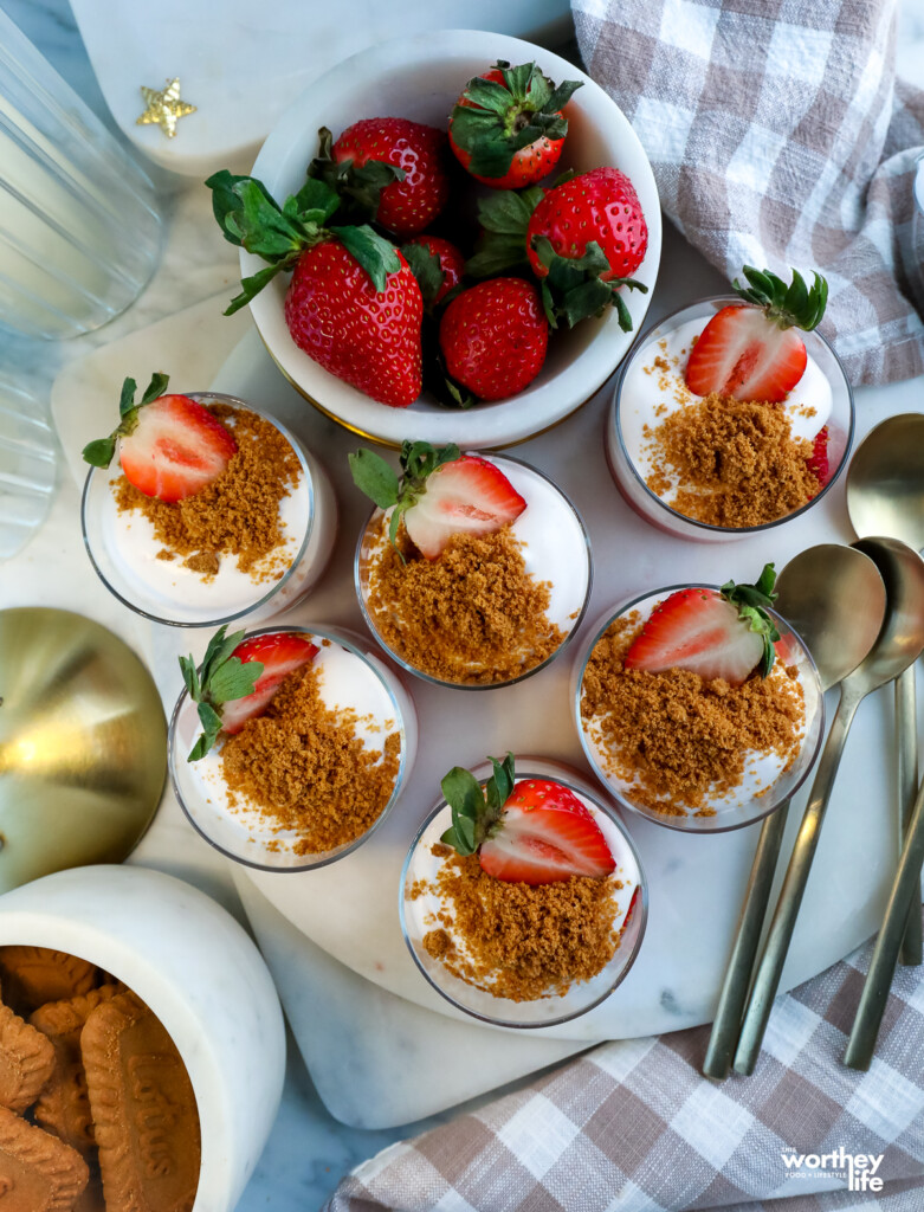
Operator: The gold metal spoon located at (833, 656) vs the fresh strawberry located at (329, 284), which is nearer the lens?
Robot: The fresh strawberry
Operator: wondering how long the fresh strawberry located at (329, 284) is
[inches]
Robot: 2.9 inches
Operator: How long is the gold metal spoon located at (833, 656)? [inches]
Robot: 6.4 inches
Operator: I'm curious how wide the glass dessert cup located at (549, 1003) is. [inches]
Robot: 2.7 inches
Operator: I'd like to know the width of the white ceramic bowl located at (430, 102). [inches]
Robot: 4.4 inches
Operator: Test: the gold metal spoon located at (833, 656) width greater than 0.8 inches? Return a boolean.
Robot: True
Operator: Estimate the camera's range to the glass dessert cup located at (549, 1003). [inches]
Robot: 13.0 inches
